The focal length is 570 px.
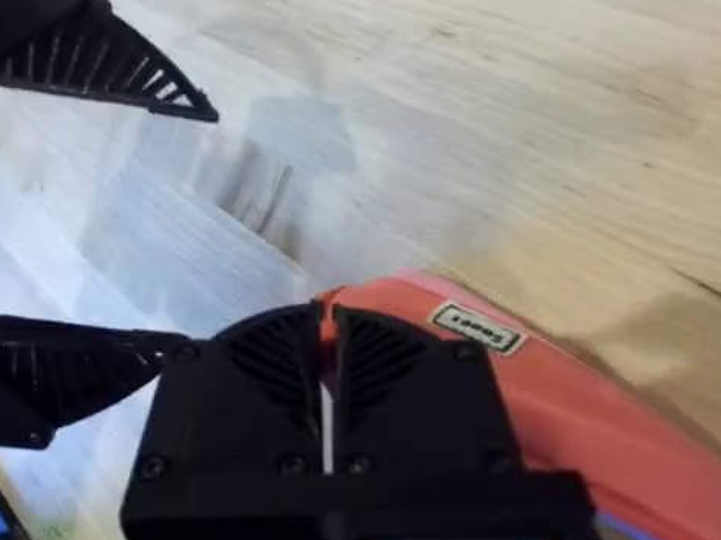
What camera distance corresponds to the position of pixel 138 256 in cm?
38.2

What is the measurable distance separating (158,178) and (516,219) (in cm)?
24.3

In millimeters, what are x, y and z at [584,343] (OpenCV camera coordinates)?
(96, 32, 252)

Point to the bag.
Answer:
[579,405]

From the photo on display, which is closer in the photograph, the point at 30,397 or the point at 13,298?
the point at 30,397

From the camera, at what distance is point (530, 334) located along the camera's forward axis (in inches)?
9.16

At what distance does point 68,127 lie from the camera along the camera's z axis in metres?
0.434

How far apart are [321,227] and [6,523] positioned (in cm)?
33.6

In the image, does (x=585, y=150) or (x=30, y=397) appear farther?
(x=585, y=150)

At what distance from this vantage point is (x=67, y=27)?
189mm

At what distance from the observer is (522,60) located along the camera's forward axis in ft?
0.913

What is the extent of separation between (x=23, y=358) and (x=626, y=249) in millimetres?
250

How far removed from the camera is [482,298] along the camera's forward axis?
275 millimetres

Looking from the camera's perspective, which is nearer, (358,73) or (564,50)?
(564,50)

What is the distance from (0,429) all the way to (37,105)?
1.134 ft

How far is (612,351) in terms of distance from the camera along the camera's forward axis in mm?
247

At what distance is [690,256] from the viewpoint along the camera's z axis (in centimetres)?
23.8

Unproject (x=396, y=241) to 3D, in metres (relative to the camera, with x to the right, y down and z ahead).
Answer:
(0.018, -0.015, 0.297)
